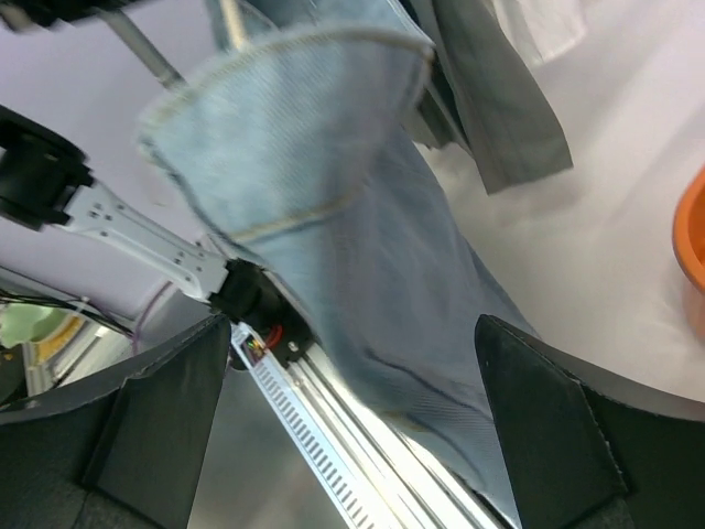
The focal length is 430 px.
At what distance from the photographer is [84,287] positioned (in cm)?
81.6

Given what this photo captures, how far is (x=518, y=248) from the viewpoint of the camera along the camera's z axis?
55.4 cm

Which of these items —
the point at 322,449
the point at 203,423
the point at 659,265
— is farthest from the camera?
the point at 322,449

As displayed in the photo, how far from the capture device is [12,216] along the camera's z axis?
0.401m

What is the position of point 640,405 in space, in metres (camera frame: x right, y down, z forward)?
(0.049, 0.023, 0.074)

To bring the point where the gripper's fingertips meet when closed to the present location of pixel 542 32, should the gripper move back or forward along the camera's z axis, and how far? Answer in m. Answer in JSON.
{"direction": "forward", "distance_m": 0.238}

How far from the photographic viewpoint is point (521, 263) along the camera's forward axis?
1.779ft

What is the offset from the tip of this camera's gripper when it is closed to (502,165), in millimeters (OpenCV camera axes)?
(157, -129, 309)

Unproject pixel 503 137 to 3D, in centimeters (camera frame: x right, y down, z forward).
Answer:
(15.0, -13.5, 43.8)

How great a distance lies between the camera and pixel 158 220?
833 millimetres

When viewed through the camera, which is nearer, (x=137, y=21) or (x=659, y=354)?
(x=659, y=354)

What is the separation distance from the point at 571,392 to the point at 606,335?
43.8 centimetres

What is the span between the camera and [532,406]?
10.6 centimetres

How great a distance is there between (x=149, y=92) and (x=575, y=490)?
32.07 inches

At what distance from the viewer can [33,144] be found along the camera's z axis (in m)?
0.405

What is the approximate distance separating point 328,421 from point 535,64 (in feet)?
1.560

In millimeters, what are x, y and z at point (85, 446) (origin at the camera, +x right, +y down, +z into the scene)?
(-46, 30, 72)

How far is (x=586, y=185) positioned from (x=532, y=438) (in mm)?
528

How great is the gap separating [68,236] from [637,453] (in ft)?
2.925

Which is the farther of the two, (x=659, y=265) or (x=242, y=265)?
(x=242, y=265)

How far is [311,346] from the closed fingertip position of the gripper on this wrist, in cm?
50.4

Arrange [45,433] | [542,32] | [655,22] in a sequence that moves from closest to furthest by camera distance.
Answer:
[45,433]
[542,32]
[655,22]

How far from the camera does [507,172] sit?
46.1 cm

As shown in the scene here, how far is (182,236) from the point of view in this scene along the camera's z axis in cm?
88.5

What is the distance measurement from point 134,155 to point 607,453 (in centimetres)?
83.5

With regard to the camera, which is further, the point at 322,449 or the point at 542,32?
the point at 322,449

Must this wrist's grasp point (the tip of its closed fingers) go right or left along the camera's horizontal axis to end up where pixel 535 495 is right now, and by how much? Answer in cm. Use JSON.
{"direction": "right", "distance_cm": 4.6}
